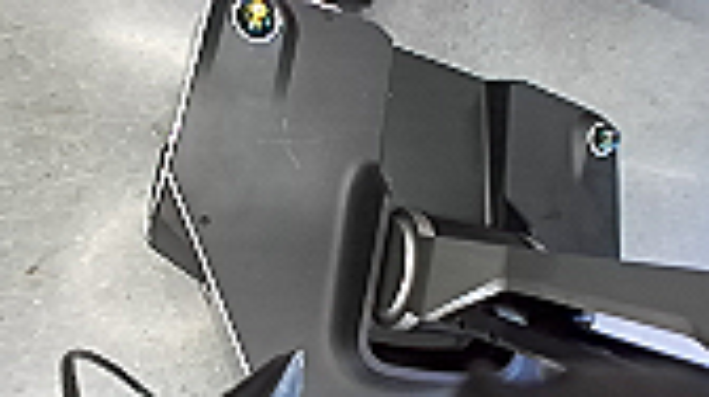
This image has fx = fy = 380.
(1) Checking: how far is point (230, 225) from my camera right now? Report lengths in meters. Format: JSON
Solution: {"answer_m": 0.390}
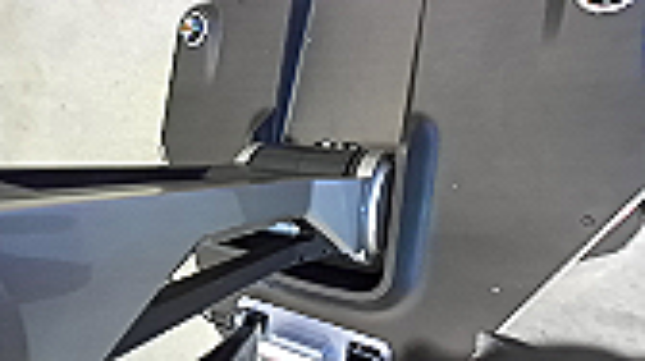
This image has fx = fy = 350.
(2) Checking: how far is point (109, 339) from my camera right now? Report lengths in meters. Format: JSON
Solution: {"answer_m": 0.139}
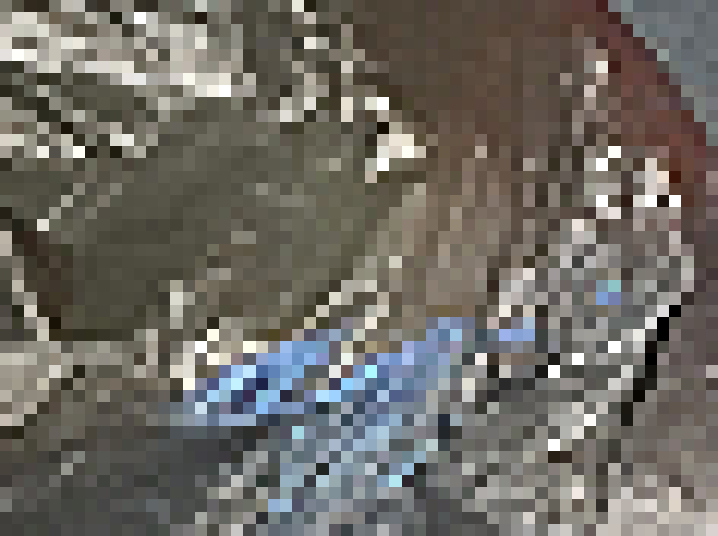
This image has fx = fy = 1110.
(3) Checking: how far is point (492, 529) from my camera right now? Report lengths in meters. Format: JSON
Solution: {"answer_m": 0.299}
